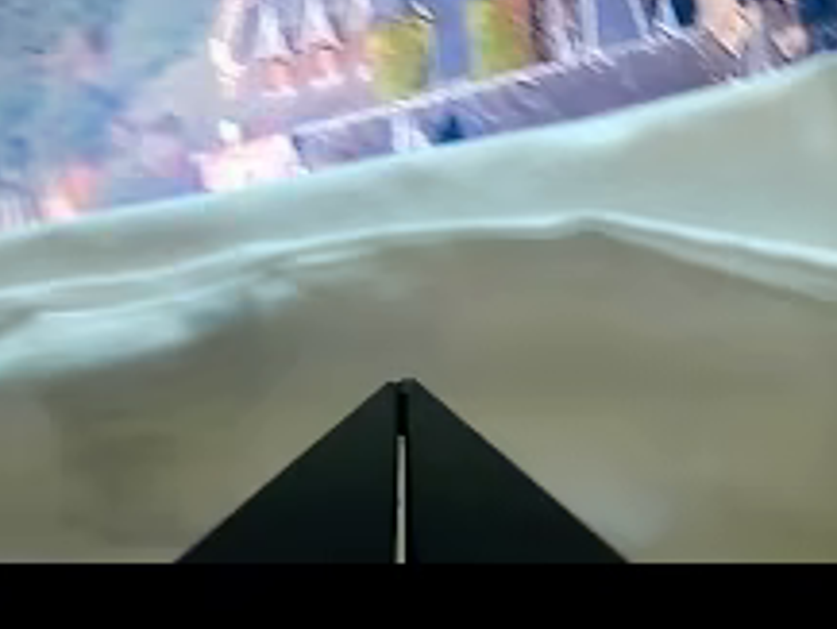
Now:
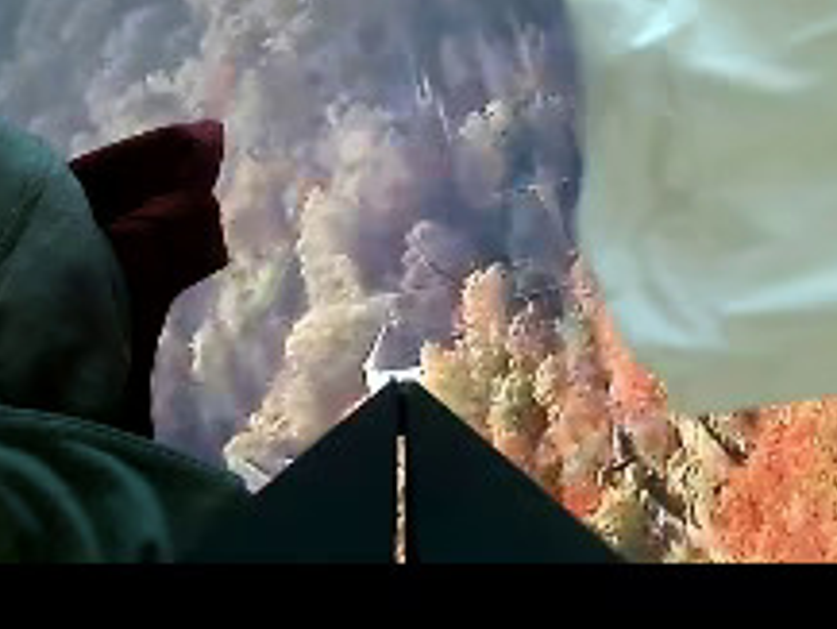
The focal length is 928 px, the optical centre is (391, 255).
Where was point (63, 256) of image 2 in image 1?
out of view
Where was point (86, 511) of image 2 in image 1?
out of view
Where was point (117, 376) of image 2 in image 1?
out of view
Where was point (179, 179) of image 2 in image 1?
out of view
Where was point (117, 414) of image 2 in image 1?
out of view
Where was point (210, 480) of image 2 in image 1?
out of view
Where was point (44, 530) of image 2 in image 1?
out of view
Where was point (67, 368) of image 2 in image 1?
out of view
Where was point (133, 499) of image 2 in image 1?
out of view
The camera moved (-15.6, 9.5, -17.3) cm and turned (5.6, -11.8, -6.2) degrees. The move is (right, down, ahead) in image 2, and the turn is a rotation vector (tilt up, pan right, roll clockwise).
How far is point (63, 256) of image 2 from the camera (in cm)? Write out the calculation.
Same point in image 1: out of view, so can't triangulate
Depth by eye ≈ 41.6 cm
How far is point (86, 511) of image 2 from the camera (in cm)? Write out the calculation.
Same point in image 1: out of view, so can't triangulate
Depth by eye ≈ 38.0 cm
